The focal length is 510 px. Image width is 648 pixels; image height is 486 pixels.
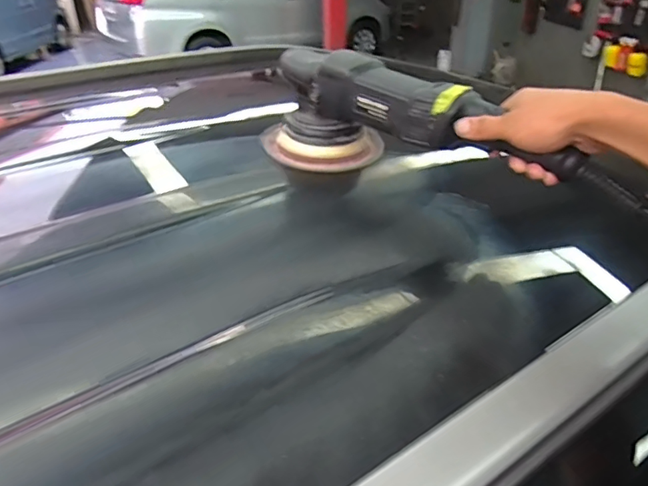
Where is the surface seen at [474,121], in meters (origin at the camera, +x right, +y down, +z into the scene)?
(0.149, -0.120, 0.498)

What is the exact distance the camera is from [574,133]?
43.8 cm

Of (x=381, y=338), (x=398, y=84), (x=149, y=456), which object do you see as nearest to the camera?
(x=149, y=456)

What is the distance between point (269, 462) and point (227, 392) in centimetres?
6.1

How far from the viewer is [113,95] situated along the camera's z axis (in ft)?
3.80

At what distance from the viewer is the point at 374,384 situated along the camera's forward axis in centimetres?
39.3

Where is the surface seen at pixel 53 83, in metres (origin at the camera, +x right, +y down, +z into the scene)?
(-0.571, -0.336, 1.092)

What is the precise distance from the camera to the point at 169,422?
0.35 metres

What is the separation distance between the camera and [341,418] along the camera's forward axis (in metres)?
0.37

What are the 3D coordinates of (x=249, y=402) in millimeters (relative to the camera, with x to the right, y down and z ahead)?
(-54, 116, 370)

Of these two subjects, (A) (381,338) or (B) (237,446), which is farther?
(A) (381,338)

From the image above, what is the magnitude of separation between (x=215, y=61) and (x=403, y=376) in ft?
3.19

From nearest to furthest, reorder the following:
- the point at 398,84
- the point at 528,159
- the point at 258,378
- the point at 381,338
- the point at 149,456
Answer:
the point at 149,456 → the point at 258,378 → the point at 381,338 → the point at 528,159 → the point at 398,84

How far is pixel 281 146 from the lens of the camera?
700 mm

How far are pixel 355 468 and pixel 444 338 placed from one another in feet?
0.47

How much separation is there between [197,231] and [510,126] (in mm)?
425

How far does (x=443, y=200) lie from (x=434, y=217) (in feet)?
0.09

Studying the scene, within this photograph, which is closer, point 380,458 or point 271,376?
point 380,458

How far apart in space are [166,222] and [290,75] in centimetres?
25.5

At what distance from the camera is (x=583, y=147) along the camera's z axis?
1.480 ft

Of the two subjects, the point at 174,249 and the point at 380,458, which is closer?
the point at 380,458

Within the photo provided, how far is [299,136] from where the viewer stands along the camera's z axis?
27.26 inches

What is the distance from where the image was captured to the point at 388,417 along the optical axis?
14.70 inches
